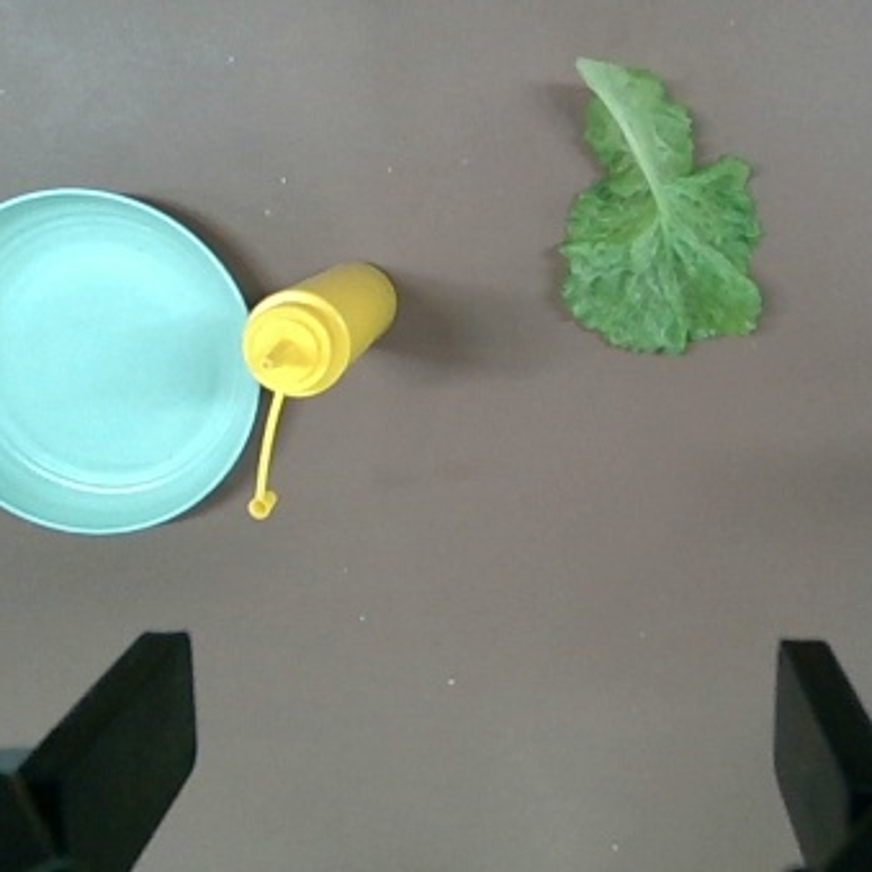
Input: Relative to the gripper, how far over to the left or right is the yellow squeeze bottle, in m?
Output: 0.087 meters to the left
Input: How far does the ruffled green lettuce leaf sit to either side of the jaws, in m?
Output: 0.070 meters to the right
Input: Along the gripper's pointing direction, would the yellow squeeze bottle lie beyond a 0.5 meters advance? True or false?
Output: False
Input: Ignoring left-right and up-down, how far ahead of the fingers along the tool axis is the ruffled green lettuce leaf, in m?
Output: 0.389 meters
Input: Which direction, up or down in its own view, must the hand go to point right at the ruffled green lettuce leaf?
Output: Up
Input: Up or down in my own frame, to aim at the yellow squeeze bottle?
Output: Up
